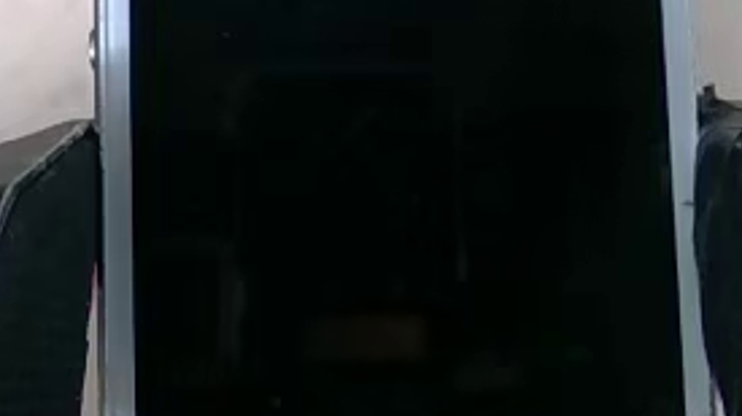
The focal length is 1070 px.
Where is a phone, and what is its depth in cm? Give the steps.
Pixel: (387, 230)
Endpoints: (104, 184), (695, 169)
Size in the image = √((695 - 104)² + (184 - 169)²) = 591 px
Actual size ≈ 5.3 cm
Depth = focal length × actual size / size in the image = 1070 × 5.3 / 591 = 9.6 cm
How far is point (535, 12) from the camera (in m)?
0.099
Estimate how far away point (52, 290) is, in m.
0.083
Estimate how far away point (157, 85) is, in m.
0.097
